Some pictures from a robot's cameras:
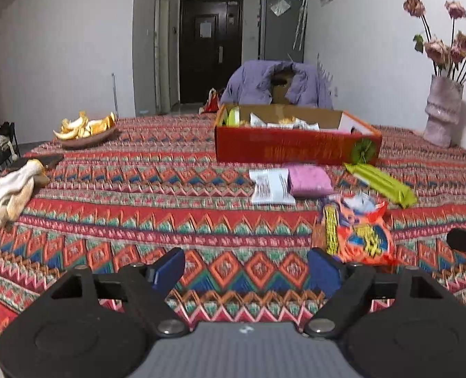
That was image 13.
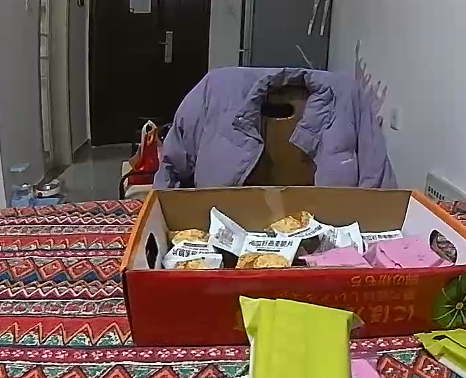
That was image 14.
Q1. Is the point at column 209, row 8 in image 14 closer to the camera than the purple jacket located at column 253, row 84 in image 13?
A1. No

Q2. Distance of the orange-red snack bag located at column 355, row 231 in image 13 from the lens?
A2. 258 mm

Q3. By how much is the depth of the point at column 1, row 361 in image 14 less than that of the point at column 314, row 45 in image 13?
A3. 1997 mm

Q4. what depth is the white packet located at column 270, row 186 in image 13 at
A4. 367 mm

